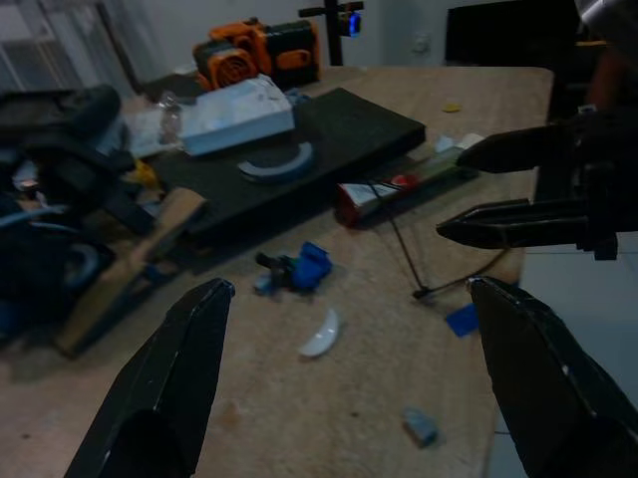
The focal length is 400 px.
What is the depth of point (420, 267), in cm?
29.3
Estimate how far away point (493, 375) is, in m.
0.09
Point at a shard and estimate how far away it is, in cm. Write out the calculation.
Location: (321, 333)
Edge pixels: (308, 358), (339, 315)
Size in pixels = sqrt((339 - 308)**2 + (358 - 315)**2) = 53 px
Actual size ~ 3.6 cm
Depth = focal length * actual size / size in pixels = 400 * 3.6 / 53 = 27.2 cm
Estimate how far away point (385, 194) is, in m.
0.33
